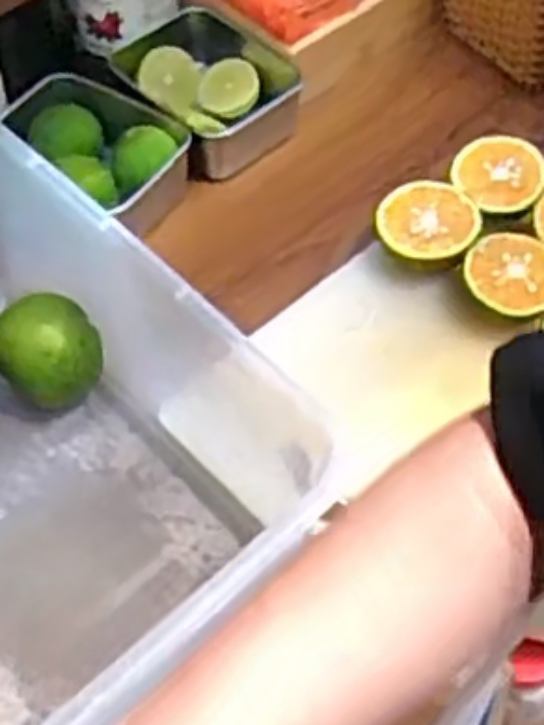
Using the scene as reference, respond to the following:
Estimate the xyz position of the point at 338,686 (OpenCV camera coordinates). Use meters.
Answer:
(0.019, 0.090, 0.336)

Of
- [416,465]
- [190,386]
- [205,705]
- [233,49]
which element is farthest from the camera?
[233,49]

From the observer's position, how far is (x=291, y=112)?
2.825 feet

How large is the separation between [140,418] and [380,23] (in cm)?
39.5

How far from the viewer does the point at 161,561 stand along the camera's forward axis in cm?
69.0

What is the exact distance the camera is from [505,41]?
2.934ft

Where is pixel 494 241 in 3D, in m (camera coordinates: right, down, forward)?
(0.151, -0.082, 0.768)

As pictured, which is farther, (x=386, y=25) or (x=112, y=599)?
(x=386, y=25)

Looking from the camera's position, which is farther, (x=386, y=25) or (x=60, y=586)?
(x=386, y=25)

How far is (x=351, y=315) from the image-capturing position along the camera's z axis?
2.522ft

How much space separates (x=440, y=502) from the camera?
0.354 m

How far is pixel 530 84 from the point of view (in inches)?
35.63

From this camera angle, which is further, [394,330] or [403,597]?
[394,330]

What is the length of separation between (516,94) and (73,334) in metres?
0.429

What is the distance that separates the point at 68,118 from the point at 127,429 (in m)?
0.263

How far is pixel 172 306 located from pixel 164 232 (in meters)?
0.156

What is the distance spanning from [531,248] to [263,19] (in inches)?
11.19

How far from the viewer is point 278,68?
88.0cm

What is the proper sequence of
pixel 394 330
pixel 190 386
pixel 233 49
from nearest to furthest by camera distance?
1. pixel 190 386
2. pixel 394 330
3. pixel 233 49

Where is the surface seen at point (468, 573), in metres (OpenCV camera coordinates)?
(0.059, 0.062, 0.350)

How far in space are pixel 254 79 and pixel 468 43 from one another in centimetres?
19.2

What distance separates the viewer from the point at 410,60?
2.989 ft

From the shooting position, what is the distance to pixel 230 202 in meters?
0.834
